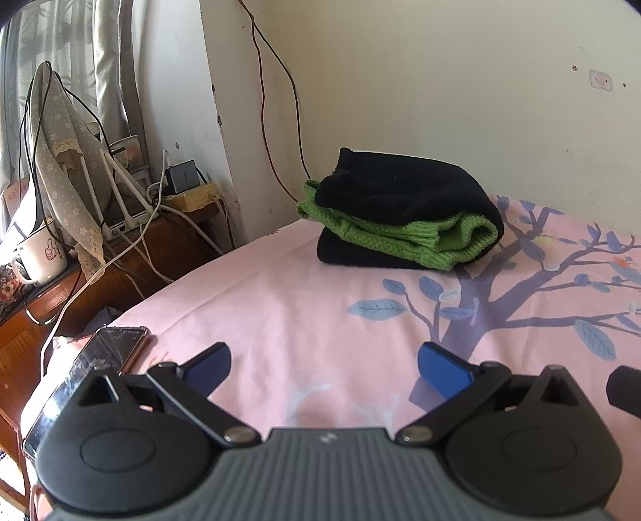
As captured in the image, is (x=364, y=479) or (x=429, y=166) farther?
(x=429, y=166)

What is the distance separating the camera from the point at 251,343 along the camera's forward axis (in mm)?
201

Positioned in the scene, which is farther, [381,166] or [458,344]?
[381,166]

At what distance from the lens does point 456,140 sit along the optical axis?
368 mm

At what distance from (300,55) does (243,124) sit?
0.170m

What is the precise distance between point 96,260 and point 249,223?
0.286 metres

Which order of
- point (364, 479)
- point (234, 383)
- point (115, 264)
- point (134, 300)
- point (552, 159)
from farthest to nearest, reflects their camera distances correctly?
point (134, 300) > point (115, 264) > point (552, 159) > point (234, 383) > point (364, 479)

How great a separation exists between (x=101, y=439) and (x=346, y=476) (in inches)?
2.14

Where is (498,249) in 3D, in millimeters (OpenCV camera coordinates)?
(173, -26, 267)

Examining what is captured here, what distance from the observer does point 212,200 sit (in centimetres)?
47.5

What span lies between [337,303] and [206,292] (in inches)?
5.21

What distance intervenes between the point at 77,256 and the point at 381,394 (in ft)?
1.453

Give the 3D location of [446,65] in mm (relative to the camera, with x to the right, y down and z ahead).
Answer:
(165, -293, 316)

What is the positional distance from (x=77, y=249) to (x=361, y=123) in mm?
490

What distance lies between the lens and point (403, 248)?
0.829 ft

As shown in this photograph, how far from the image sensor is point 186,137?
0.522 metres

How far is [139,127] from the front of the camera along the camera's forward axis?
625 millimetres

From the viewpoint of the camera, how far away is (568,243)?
258 millimetres

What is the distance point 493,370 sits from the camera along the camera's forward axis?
8.6 centimetres

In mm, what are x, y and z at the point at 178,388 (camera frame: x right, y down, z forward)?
(-45, 33, 76)

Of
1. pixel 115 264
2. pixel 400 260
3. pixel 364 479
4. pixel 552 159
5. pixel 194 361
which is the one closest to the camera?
pixel 364 479

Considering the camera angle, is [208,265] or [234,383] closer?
[234,383]

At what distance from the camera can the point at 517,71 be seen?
0.260m
